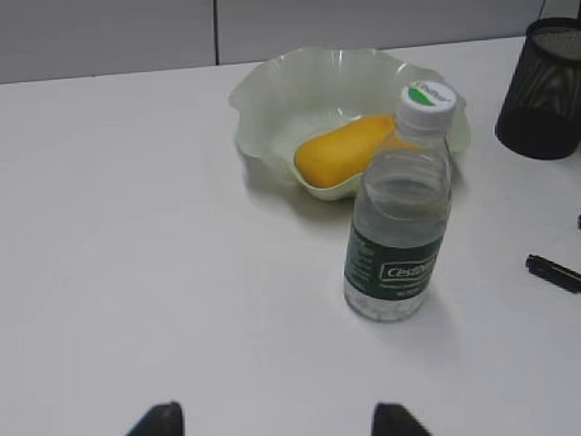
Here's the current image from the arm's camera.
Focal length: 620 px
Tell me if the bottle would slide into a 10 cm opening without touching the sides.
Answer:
yes
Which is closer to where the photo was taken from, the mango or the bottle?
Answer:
the bottle
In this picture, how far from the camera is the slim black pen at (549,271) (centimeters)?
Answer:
47.8 cm
